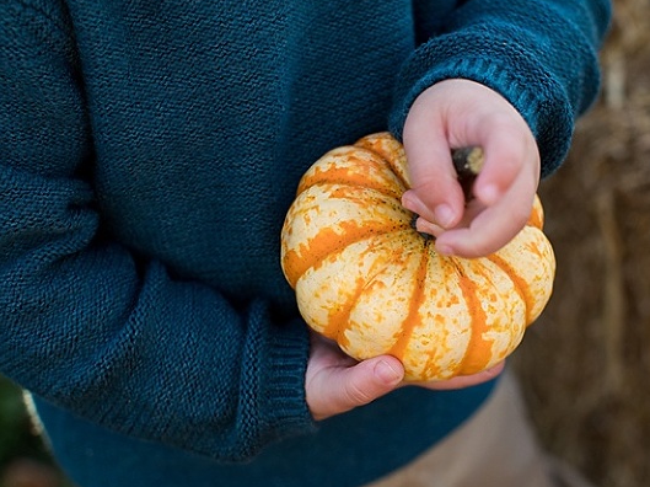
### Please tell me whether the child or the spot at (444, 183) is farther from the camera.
child

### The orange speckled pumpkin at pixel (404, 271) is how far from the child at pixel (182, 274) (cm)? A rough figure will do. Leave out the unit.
12

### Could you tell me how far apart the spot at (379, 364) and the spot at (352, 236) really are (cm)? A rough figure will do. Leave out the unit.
5

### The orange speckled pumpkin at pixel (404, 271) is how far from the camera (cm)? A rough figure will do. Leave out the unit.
54

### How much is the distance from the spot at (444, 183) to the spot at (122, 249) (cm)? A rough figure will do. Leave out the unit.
16

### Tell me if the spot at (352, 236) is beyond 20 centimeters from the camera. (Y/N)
Y

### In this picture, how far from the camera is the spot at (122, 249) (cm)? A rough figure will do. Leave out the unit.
60

